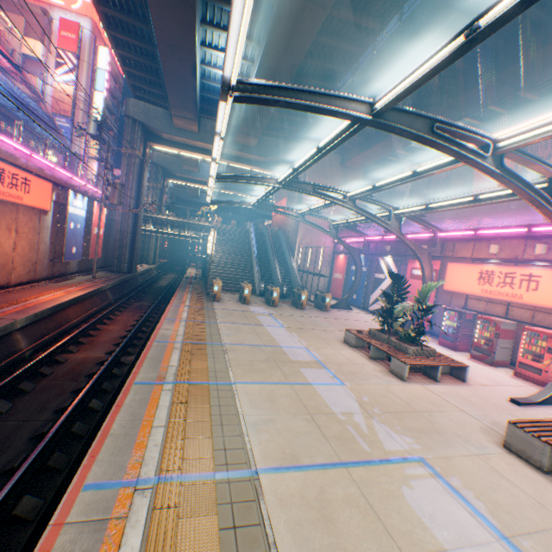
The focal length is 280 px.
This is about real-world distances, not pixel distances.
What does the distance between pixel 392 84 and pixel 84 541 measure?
23536mm

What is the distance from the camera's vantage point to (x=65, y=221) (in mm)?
17812

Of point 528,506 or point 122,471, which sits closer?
point 122,471

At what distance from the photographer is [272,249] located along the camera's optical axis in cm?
2866

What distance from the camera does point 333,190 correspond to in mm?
13688

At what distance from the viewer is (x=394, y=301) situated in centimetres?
1147

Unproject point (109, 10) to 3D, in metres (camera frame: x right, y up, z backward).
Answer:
(-9.07, 14.41, -15.00)

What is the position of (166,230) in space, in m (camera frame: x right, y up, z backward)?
(-12.59, 5.23, -31.86)

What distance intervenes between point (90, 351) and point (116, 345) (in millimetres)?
1078

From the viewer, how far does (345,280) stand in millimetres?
26766

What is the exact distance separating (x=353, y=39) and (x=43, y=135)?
34532mm

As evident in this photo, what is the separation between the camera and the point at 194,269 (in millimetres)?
41562

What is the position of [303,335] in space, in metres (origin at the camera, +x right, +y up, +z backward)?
(1.26, -2.74, -12.80)

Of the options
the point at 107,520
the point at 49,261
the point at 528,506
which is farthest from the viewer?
the point at 49,261

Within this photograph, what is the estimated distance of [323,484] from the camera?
4254 millimetres

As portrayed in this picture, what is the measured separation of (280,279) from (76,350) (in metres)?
16.9

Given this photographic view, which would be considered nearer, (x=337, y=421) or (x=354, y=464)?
(x=354, y=464)

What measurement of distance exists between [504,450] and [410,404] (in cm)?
197

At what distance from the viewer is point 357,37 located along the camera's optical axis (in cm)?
1488

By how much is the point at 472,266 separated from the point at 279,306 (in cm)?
1150

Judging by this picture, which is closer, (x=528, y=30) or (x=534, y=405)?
(x=534, y=405)

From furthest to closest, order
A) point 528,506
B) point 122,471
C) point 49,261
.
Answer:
point 49,261 > point 528,506 > point 122,471

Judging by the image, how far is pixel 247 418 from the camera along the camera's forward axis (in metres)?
5.67
